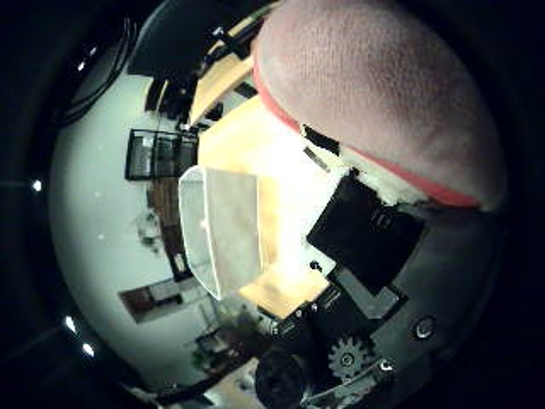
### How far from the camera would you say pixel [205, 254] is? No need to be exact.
45 centimetres.

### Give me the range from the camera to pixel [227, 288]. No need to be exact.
28 centimetres.

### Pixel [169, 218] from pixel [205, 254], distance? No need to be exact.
195 centimetres.

